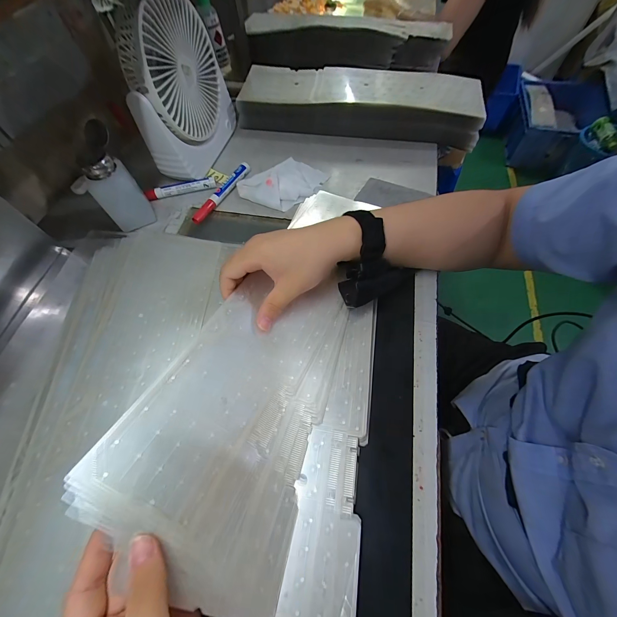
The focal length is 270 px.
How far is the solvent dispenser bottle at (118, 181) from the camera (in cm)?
36.9
